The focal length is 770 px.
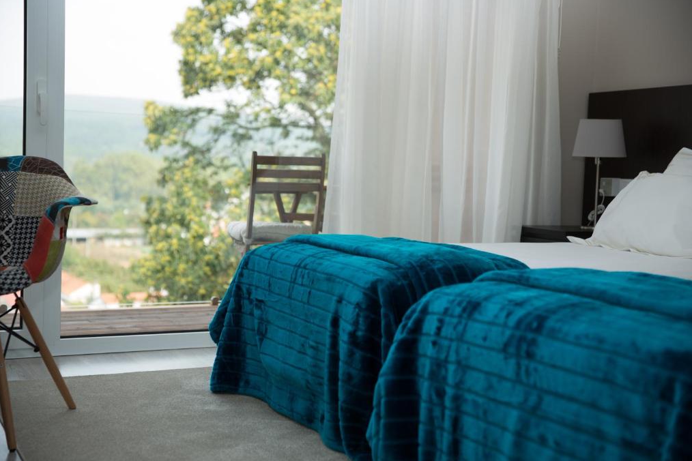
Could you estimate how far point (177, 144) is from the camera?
388 cm

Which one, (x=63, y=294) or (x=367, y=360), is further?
(x=63, y=294)

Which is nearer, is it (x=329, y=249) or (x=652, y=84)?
(x=329, y=249)

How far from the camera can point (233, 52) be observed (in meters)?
3.96

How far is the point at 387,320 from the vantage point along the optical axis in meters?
2.16

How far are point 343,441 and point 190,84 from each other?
227 cm

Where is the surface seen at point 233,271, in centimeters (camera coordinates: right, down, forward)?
(-59, 21, 406)

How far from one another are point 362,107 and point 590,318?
2.67 m

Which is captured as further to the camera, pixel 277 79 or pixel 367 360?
pixel 277 79

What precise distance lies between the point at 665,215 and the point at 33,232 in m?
2.60

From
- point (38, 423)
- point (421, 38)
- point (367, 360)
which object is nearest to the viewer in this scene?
point (367, 360)

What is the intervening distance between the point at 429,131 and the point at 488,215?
608 mm

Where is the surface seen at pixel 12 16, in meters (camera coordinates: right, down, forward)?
(-1.49, -0.96, 3.46)

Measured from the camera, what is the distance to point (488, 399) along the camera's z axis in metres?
1.66

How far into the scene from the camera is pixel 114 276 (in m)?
3.79

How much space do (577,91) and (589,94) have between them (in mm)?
85

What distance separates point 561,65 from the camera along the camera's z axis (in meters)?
4.78

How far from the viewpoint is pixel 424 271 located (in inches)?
89.8

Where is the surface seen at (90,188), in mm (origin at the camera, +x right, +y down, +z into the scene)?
(-1222, -201, 3695)

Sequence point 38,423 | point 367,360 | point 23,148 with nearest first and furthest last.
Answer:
point 367,360
point 38,423
point 23,148

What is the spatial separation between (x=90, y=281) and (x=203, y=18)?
55.9 inches

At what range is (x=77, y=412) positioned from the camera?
8.81 feet

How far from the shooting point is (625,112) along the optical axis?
14.9ft
